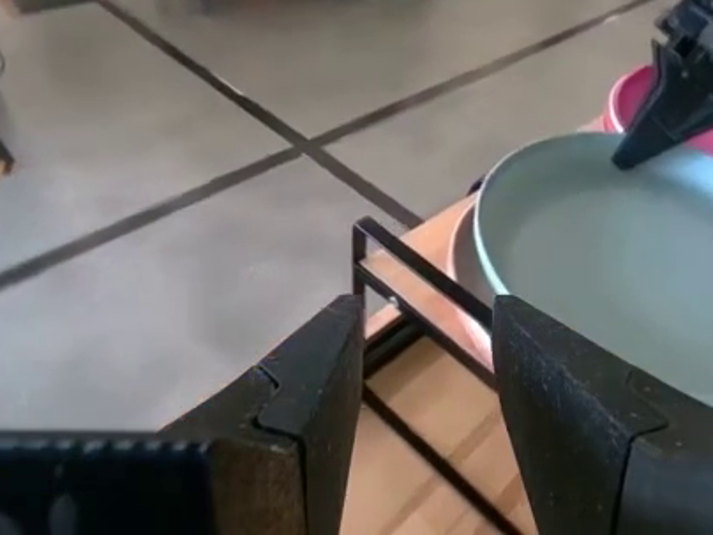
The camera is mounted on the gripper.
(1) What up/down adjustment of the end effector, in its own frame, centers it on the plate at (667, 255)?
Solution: down 73 mm
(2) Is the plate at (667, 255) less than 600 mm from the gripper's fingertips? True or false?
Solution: true
